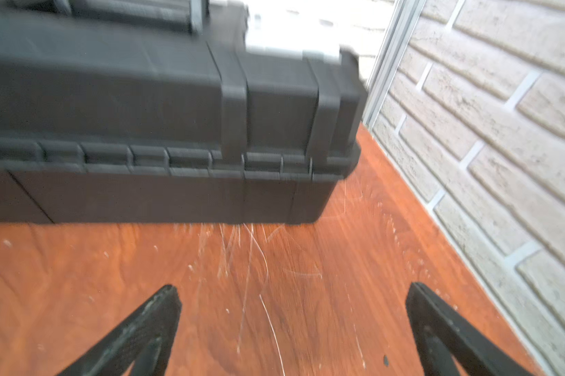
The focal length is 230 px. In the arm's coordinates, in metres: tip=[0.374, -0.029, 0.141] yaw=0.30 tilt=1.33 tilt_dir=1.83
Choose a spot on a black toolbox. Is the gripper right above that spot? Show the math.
Black toolbox: at (135, 124)
Where the gripper would land: (269, 373)
Error right in the image: about -0.114 m
Error up in the image: about 0.100 m
Image right, in the arm's axes = (cos(yaw), sin(yaw)) = (cos(0.30), sin(0.30)) = (0.955, 0.296)
Image up, in the arm's axes = (-sin(yaw), cos(yaw)) = (-0.296, 0.955)
Move = error right * image right + error up * image up = -0.114 * (0.955, 0.296) + 0.100 * (-0.296, 0.955) = (-0.138, 0.062) m
Target = tip + move = (0.374, -0.029) + (-0.138, 0.062) = (0.236, 0.033) m
Length of the move = sqrt((-0.138)^2 + 0.062^2) = 0.151 m
Lined up (within 0.02 m)? 0.151 >= 0.02, so no
